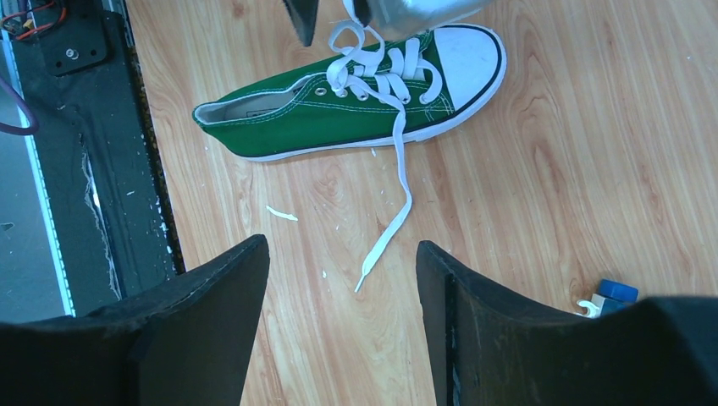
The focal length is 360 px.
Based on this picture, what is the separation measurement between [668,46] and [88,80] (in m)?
0.558

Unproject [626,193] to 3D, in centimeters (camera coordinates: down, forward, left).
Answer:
(-0.7, 32.0, -24.2)

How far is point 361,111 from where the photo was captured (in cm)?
30.1

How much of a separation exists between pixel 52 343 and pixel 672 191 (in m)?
0.418

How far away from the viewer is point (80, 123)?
374 mm

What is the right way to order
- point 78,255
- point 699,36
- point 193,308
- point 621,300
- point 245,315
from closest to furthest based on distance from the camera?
point 193,308 < point 245,315 < point 621,300 < point 699,36 < point 78,255

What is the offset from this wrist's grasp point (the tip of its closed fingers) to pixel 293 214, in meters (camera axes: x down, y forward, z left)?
(-0.005, 0.203, 0.054)

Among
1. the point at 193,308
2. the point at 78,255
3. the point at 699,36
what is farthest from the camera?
the point at 78,255

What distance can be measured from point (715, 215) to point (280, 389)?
424 millimetres

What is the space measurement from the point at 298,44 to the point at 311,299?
249 mm

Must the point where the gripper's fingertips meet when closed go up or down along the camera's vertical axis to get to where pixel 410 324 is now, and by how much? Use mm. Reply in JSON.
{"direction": "down", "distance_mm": 98}

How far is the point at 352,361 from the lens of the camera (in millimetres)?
345

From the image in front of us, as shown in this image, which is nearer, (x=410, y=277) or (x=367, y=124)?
(x=367, y=124)

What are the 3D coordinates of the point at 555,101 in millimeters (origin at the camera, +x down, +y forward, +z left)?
(-91, 328, -181)

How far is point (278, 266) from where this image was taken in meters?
0.354

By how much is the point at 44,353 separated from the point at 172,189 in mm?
353

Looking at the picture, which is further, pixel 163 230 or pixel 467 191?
pixel 163 230

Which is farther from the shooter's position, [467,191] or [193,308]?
[467,191]

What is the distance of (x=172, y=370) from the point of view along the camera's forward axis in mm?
72

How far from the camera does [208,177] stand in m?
0.362

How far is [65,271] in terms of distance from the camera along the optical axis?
375mm

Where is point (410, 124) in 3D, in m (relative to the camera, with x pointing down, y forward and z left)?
(-0.066, 0.313, -0.047)

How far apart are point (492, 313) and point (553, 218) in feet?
0.983

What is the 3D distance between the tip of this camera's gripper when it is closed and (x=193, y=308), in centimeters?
7.4

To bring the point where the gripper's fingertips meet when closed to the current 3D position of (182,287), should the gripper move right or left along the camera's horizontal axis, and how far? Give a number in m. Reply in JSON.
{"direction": "left", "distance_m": 0.040}

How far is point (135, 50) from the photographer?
37.7cm

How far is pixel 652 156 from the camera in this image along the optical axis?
1.045ft
